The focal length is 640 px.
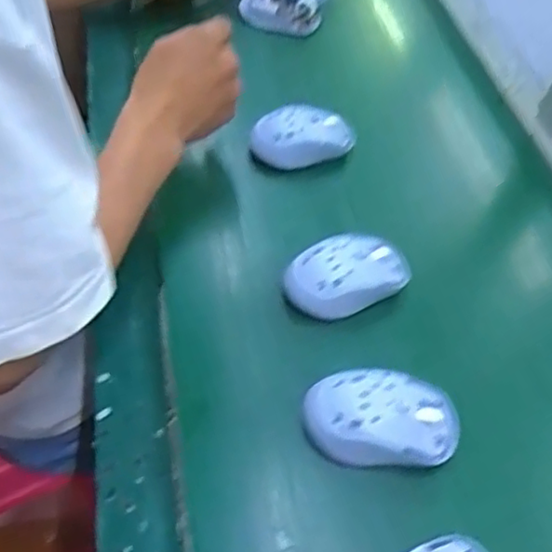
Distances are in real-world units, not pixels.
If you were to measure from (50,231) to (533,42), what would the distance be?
25.70 inches

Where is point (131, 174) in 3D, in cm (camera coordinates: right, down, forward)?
(-10.7, -7.5, 47.4)

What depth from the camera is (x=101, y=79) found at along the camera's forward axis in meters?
0.647

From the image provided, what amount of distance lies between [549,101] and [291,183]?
277 mm

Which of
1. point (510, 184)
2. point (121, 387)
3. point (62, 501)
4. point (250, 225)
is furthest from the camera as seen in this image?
point (62, 501)

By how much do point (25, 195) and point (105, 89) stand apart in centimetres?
35.4

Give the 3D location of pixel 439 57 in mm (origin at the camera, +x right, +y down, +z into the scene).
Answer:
(192, -257, 765)

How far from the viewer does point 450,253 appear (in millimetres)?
793

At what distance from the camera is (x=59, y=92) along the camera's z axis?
319 millimetres

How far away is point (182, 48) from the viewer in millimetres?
525

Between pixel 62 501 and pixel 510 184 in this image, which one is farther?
pixel 62 501

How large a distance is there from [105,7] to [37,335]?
50.1 centimetres

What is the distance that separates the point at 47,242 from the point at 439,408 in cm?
27.9

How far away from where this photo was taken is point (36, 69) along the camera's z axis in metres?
0.298

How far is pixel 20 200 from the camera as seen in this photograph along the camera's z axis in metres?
0.328

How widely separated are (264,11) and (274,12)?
1.1 cm

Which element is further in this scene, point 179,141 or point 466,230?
point 466,230

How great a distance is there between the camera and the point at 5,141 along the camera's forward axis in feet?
0.987

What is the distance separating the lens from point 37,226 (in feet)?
1.137

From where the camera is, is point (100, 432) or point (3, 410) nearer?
point (100, 432)

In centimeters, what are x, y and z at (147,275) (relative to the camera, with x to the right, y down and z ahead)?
(-10.6, -0.1, 52.7)

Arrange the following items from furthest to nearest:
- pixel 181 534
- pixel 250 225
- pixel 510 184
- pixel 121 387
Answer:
pixel 510 184 → pixel 250 225 → pixel 121 387 → pixel 181 534

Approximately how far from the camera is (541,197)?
712 millimetres
